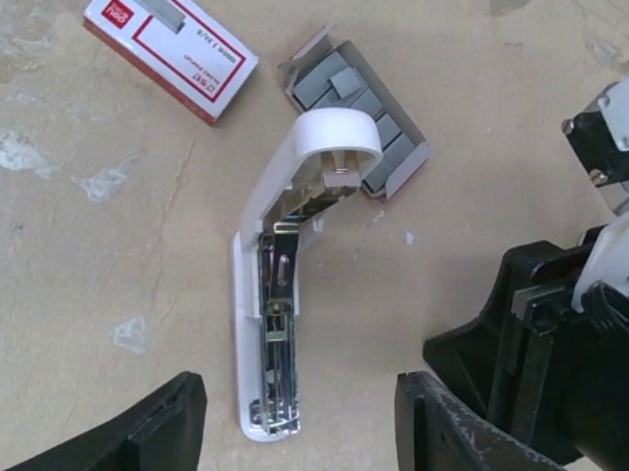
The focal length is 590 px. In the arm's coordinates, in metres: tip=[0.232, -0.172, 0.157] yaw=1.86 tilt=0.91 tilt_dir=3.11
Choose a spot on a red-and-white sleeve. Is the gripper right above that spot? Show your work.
Red-and-white sleeve: pixel (170, 36)
Where the gripper would land: (207, 342)
Gap right in the image ~ -0.020 m
Gap up in the image ~ 0.135 m
Image right, in the arm's axes = (cos(yaw), sin(yaw)) = (cos(1.86), sin(1.86)) = (-0.285, 0.958)
Image up, in the arm's axes = (-sin(yaw), cos(yaw)) = (-0.958, -0.285)
Move = gap right * image right + gap up * image up = -0.020 * (-0.285, 0.958) + 0.135 * (-0.958, -0.285) = (-0.124, -0.058) m
Goal = tip + move = (0.232, -0.172) + (-0.124, -0.058) = (0.108, -0.230) m
Distance to move = sqrt((-0.124)**2 + (-0.058)**2) = 0.137 m
Lined up (within 0.02 m)? 0.137 >= 0.02, so no
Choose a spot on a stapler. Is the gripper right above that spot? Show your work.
Stapler: pixel (267, 322)
Where the gripper would land: (207, 342)
Gap right in the image ~ 0.023 m
Gap up in the image ~ 0.010 m
Image right, in the arm's axes = (cos(yaw), sin(yaw)) = (cos(1.86), sin(1.86)) = (-0.285, 0.958)
Image up, in the arm's axes = (-sin(yaw), cos(yaw)) = (-0.958, -0.285)
Move = gap right * image right + gap up * image up = 0.023 * (-0.285, 0.958) + 0.010 * (-0.958, -0.285) = (-0.016, 0.019) m
Goal = tip + move = (0.232, -0.172) + (-0.016, 0.019) = (0.216, -0.153) m
Distance to move = sqrt((-0.016)**2 + 0.019**2) = 0.025 m
Lined up (within 0.02 m)? 0.025 >= 0.02, so no
